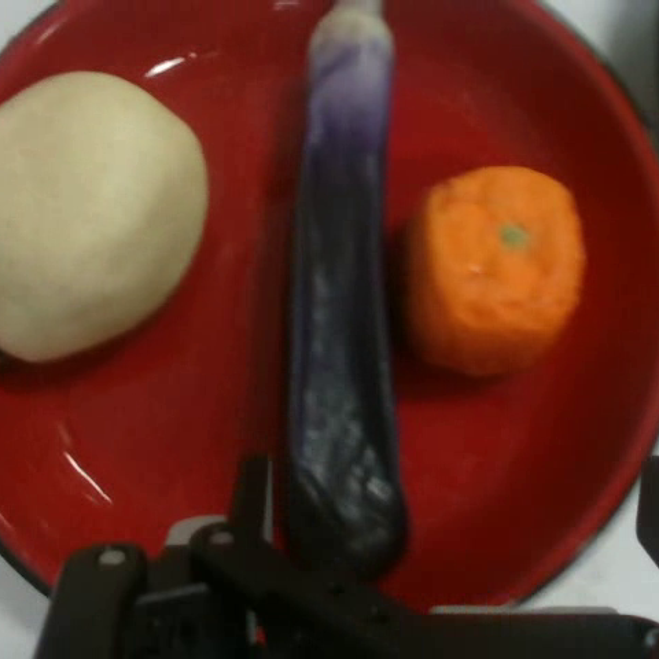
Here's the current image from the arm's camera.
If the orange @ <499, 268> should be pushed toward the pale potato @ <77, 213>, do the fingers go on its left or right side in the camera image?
Right
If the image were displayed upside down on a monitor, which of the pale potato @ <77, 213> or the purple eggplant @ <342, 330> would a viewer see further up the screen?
The purple eggplant
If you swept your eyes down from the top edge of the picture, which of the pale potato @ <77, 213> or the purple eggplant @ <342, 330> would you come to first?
The pale potato
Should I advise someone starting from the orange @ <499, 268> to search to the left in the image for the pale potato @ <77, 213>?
Yes
